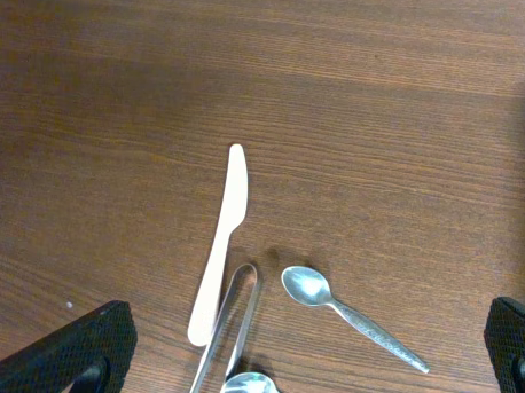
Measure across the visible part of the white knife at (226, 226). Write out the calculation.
Physical size ≈ 17.0 cm
Edge pixels: (199, 345), (244, 154)
Apparent size = √((244 − 199)² + (345 − 154)²) = 196 px
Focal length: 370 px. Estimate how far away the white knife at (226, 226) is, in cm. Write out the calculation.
Distance from the camera = focal length × physical size / apparent size = 370 × 17.0 / 196 = 32.1 cm
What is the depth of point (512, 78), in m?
0.342
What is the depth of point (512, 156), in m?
0.322
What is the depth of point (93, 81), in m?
0.402
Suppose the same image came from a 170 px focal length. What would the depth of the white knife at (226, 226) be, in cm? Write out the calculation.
Distance from the camera = focal length × physical size / apparent size = 170 × 17.0 / 196 = 14.7 cm
